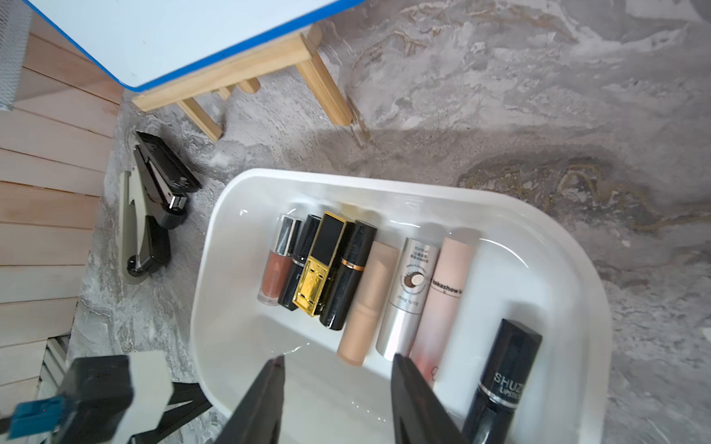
[request] What's the camera's distance to the box at pixel (210, 270)? In millimeters, please.
[reply] 227mm
[request] Which is farther out, the surface at (151, 54) or the black lipstick at pixel (501, 381)?
[reply] The surface at (151, 54)
[request] distance from camera to the surface at (556, 333)? In millimeters, please.
[reply] 160mm
[request] Can you estimate how far the black lipstick at pixel (501, 381) is from the box at pixel (210, 270)? In millimeters, please.
[reply] 211mm
[request] Quick one: depth of the surface at (482, 26)? In millimeters, please.
[reply] 202mm
[request] Would the surface at (145, 166) be farther from the viewpoint than the surface at (302, 207)? Write 1 for yes and 0 for no.
[reply] 1
[request] Determine the distance from the surface at (482, 26) to the surface at (151, 54). In millimeters, please.
[reply] 263mm
[request] Taking depth into account, what's the distance between the surface at (302, 207) and the surface at (145, 166)? In millimeters, please.
[reply] 271mm
